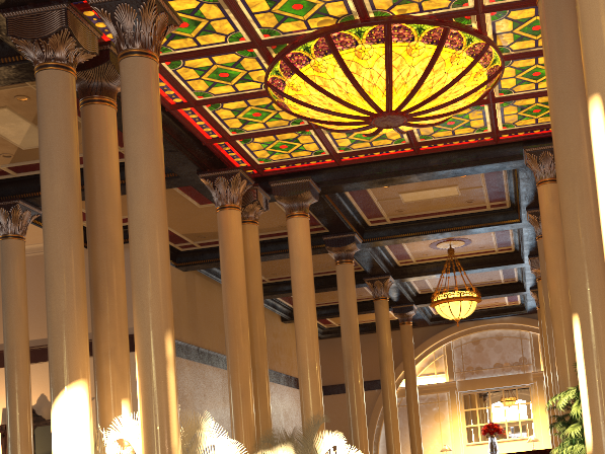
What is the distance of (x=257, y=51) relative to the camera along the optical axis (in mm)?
10771

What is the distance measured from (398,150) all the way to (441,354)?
16291 millimetres

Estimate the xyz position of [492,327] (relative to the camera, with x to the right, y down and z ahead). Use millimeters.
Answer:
(6291, 3272, 28715)

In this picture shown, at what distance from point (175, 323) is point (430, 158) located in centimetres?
705

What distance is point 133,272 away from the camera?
841cm

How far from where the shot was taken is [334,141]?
1354 cm

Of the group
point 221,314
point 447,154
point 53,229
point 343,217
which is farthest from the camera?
point 221,314

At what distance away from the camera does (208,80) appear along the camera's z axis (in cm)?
1145

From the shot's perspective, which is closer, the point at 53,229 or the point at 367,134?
the point at 53,229

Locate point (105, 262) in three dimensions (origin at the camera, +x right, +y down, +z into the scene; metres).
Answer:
(-1.95, 0.39, 9.42)

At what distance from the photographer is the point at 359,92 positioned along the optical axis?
1072cm

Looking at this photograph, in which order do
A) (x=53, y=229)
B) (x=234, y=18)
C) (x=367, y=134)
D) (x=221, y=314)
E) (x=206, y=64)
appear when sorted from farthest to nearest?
(x=221, y=314) > (x=367, y=134) > (x=206, y=64) > (x=234, y=18) > (x=53, y=229)

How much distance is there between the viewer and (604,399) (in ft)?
22.9

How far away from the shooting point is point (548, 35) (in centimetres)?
797

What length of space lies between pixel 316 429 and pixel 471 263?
942cm

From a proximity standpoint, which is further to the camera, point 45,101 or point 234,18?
point 234,18

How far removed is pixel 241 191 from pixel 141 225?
210 inches

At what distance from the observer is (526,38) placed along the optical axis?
10.7 metres

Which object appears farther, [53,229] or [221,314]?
[221,314]

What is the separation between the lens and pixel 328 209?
1580cm

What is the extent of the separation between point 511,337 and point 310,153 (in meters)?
16.8

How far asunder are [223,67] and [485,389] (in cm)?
2002

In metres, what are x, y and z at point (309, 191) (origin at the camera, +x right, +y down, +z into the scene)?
(0.12, -0.54, 14.11)
